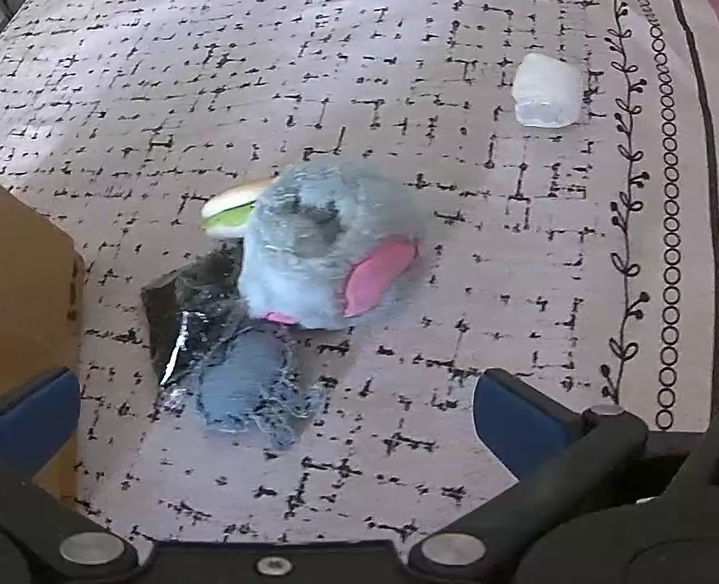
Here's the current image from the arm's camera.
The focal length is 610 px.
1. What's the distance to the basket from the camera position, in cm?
basket not found
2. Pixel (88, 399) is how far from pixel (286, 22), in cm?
approximately 33.8 cm
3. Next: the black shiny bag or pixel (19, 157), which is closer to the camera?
the black shiny bag
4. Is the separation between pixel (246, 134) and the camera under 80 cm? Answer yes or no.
yes
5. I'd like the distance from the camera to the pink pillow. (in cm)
not visible
